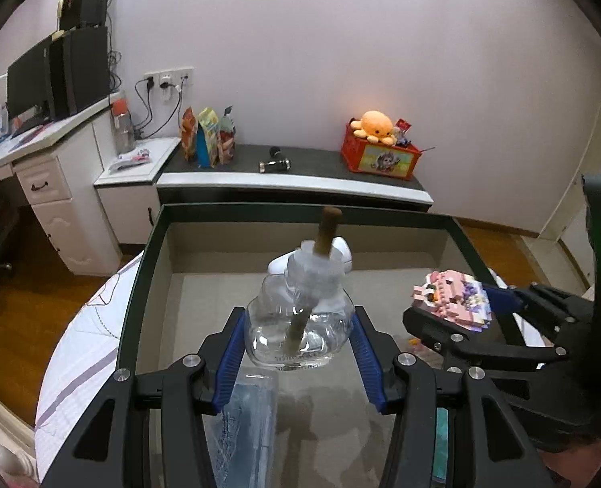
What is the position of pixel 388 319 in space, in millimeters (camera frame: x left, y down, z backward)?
(-75, 64, -192)

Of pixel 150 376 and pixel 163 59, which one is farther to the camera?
pixel 163 59

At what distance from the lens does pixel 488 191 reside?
1.437 metres

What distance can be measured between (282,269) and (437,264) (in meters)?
0.184

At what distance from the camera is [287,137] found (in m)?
1.103

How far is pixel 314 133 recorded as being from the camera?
110.4cm

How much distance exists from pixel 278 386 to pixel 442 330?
0.354 ft

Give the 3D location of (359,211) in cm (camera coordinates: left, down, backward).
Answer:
(-5.0, -2.8, -20.6)

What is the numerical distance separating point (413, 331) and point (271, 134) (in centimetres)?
112.4

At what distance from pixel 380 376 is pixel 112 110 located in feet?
4.053

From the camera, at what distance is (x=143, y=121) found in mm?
903

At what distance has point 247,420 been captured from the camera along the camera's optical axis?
0.081 metres

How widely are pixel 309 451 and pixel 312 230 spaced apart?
16.9cm

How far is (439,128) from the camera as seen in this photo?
1.105 metres

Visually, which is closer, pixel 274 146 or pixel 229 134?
pixel 229 134

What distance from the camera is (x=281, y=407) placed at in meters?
0.133

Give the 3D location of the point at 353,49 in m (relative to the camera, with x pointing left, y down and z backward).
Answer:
(-0.234, -0.855, -0.815)

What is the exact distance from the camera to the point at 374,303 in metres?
0.203

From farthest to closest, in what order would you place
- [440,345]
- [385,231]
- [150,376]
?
[385,231] > [440,345] > [150,376]

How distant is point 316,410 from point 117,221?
1110 mm

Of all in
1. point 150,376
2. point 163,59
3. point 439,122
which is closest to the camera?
point 150,376

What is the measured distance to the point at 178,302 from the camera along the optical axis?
0.173 metres
